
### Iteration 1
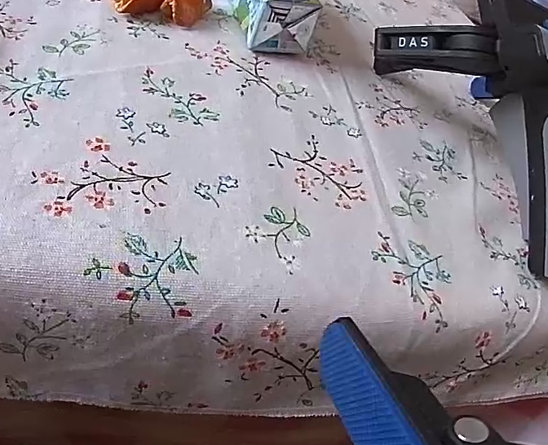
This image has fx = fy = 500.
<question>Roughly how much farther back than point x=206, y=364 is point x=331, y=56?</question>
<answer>Depth difference is 15.9 cm.</answer>

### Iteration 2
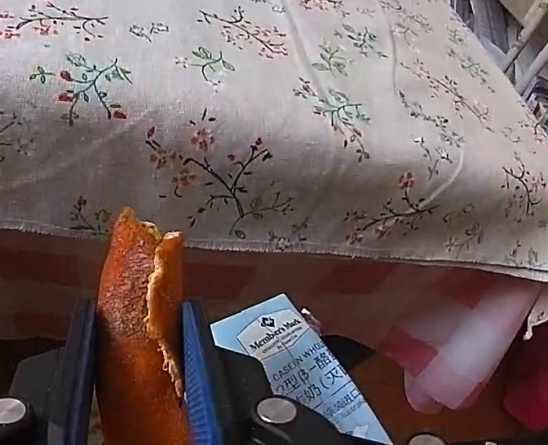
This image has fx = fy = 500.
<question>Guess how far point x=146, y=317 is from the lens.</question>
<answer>It's roughly 10.9 cm from the lens.</answer>

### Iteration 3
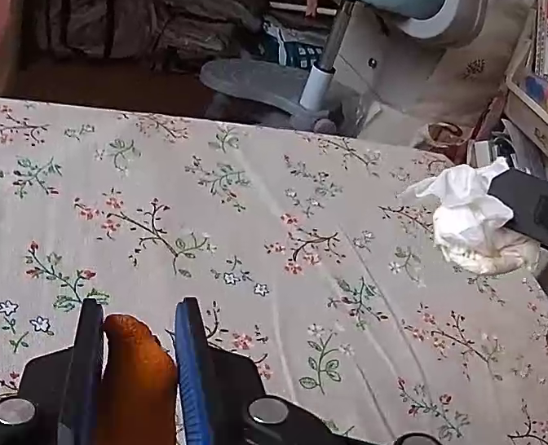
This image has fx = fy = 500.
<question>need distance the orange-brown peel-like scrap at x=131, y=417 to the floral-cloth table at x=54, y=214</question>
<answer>My estimate is 19.0 cm.</answer>
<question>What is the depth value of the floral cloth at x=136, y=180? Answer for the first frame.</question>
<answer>Estimated at 21.2 cm.</answer>
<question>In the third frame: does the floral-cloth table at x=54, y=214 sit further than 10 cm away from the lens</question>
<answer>Yes</answer>
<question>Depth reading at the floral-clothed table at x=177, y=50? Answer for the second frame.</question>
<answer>Approximately 23.0 cm.</answer>
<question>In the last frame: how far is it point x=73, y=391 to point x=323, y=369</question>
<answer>They're about 18.9 cm apart.</answer>
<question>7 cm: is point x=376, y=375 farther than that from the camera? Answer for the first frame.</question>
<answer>Yes</answer>
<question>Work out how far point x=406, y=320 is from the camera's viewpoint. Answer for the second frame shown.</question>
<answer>Roughly 44.9 cm from the viewpoint.</answer>
